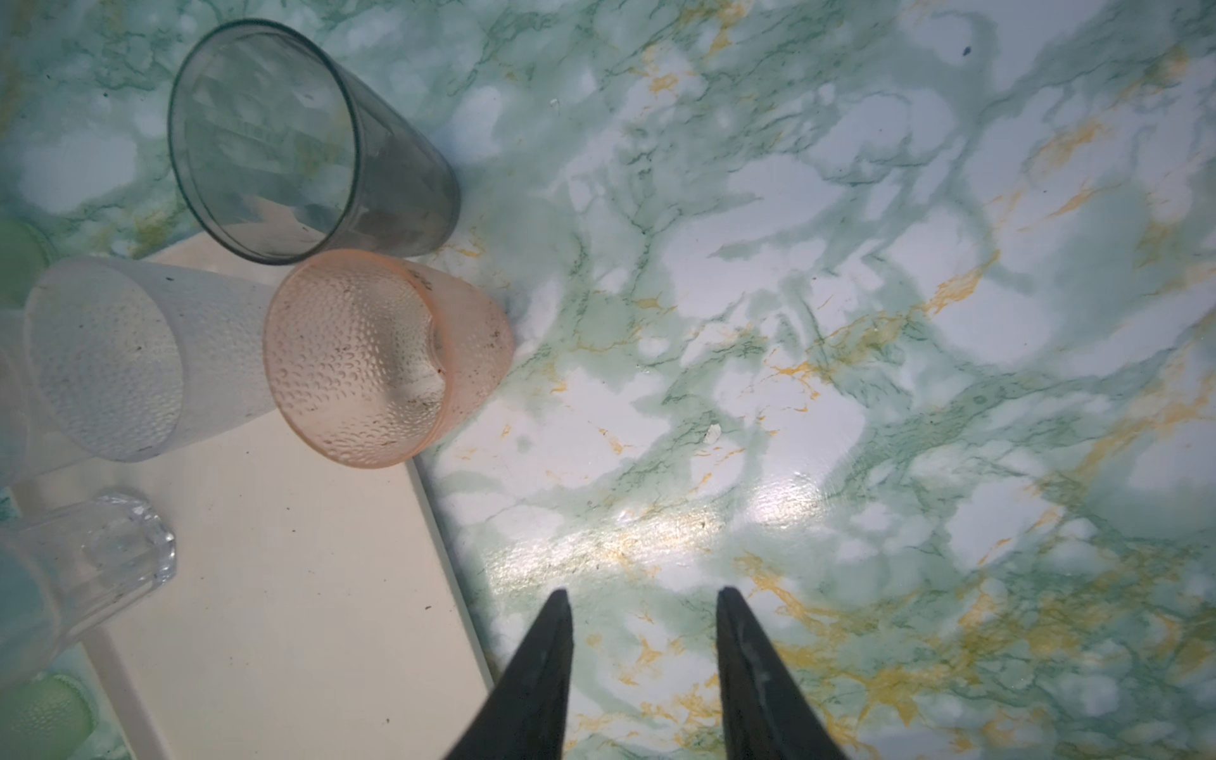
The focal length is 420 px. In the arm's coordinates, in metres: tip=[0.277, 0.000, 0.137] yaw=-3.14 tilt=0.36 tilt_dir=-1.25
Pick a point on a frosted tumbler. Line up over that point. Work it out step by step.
Frosted tumbler: pixel (373, 399)
Where the gripper would land: (665, 440)
Gap right in the picture ≈ -0.129 m
Gap up in the picture ≈ 0.025 m
Picture right, in the arm's axes = (cos(yaw), sin(yaw)) = (cos(-3.14), sin(-3.14)) = (-1.000, -0.002)
Picture up, in the arm's axes = (-sin(yaw), cos(yaw)) = (0.002, -1.000)
Move = gap right × picture right + gap up × picture up = -0.129 × (-1.000, -0.002) + 0.025 × (0.002, -1.000) = (0.129, -0.025) m
New position = tip + move = (0.277, 0.000) + (0.129, -0.025) = (0.406, -0.025) m
Distance to move = √(0.129² + (-0.025)²) = 0.131 m
Lined up before moving (within 0.02 m)? 0.131 ≥ 0.02, so no
